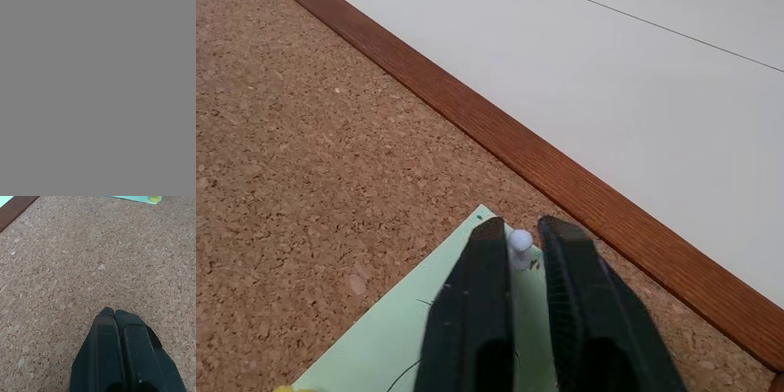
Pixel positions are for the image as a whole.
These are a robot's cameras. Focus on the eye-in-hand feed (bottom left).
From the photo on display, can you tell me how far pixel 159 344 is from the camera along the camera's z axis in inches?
3.02

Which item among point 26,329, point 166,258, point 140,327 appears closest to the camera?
point 140,327

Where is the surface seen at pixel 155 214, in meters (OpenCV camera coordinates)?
(0.042, -0.058, 0.155)

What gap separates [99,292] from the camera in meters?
0.115

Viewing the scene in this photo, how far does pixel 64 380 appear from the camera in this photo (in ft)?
0.291

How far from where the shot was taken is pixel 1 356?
0.315 feet

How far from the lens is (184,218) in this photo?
0.151 metres

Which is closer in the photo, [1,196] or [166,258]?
[166,258]

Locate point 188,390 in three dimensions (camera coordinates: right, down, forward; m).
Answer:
(0.037, 0.039, 0.085)

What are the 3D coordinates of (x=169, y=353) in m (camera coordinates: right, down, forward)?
(0.032, 0.027, 0.094)

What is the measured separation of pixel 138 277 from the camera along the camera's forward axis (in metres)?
0.121

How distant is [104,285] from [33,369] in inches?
2.20

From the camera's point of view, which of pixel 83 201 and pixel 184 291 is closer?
pixel 184 291

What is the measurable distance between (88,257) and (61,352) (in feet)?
0.200

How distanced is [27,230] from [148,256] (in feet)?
0.280

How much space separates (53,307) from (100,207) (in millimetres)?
92

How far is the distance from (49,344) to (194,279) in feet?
0.279

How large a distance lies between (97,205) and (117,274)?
0.232 feet

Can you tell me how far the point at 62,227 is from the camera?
14.9 centimetres

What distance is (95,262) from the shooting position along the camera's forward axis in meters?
0.128

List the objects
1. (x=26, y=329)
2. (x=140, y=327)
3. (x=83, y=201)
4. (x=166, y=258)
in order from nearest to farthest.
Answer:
(x=140, y=327) < (x=26, y=329) < (x=166, y=258) < (x=83, y=201)

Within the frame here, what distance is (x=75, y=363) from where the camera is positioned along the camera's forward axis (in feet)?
0.239

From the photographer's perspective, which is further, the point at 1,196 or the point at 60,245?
the point at 1,196
